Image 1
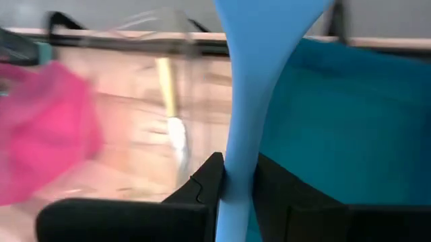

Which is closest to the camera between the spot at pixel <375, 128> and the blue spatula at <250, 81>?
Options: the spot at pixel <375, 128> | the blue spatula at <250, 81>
the blue spatula at <250, 81>
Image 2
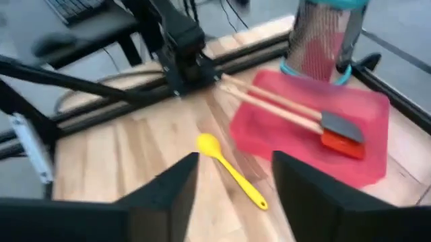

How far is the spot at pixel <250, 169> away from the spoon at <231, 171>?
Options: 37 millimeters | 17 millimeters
37 millimeters
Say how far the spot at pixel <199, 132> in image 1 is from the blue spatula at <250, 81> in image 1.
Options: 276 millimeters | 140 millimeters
276 millimeters
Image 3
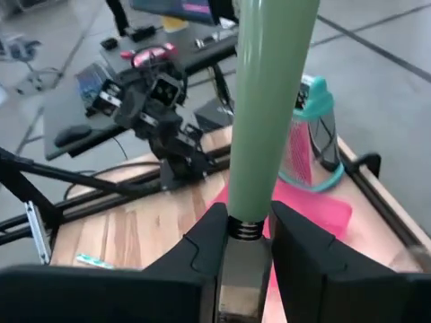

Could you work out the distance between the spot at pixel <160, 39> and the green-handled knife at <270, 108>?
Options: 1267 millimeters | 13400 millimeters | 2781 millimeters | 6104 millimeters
1267 millimeters
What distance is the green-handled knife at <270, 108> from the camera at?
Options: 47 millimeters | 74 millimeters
74 millimeters
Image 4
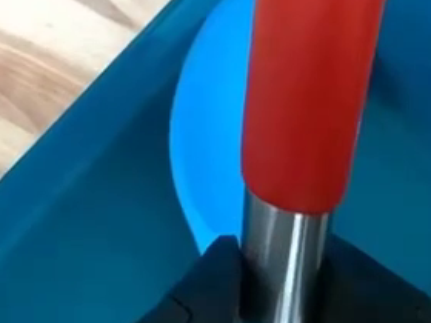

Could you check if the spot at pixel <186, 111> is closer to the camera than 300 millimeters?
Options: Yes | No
Yes
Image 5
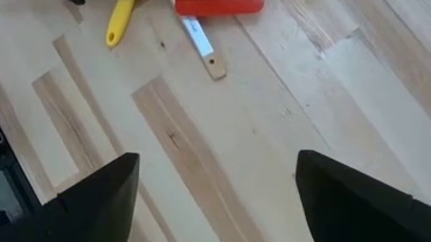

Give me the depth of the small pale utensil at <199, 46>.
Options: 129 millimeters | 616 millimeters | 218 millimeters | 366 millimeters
366 millimeters
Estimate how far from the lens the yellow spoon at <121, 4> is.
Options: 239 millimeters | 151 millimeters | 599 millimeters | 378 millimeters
378 millimeters
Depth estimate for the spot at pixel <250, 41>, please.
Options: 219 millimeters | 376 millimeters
376 millimeters
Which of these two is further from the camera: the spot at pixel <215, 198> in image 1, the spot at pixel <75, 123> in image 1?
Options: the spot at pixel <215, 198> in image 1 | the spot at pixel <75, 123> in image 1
the spot at pixel <75, 123> in image 1
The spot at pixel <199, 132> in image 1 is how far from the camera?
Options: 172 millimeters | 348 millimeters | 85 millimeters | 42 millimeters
348 millimeters
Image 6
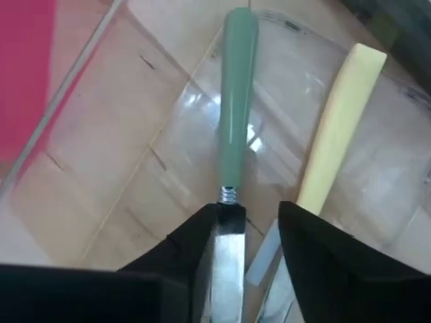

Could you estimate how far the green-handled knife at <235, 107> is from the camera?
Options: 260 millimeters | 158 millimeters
158 millimeters
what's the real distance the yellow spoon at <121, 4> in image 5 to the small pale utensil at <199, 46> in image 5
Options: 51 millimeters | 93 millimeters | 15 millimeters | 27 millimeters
93 millimeters
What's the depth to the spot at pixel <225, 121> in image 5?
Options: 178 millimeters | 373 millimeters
373 millimeters
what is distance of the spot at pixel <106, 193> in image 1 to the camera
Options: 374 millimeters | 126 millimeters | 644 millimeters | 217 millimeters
374 millimeters
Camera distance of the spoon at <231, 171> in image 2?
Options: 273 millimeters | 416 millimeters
416 millimeters
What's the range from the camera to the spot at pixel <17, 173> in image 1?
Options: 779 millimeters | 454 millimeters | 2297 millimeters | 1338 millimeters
454 millimeters
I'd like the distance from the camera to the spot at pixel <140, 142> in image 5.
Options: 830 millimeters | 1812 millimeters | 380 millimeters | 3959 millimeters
380 millimeters
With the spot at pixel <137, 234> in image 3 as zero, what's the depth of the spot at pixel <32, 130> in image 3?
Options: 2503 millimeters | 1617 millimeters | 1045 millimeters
2503 millimeters
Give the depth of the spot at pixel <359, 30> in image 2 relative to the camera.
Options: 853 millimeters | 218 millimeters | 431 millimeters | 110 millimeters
431 millimeters
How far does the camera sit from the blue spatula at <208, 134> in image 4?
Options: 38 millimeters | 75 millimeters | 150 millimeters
150 millimeters
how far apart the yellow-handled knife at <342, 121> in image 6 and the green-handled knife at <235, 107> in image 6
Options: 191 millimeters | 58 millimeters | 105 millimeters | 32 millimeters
58 millimeters
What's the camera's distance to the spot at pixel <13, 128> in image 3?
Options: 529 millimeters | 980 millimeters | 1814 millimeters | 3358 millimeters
3358 millimeters
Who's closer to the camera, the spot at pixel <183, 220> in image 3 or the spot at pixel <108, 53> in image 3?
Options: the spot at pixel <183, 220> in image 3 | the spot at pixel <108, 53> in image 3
the spot at pixel <183, 220> in image 3
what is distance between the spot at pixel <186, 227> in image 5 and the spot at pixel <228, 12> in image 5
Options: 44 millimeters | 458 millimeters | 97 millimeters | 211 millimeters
211 millimeters
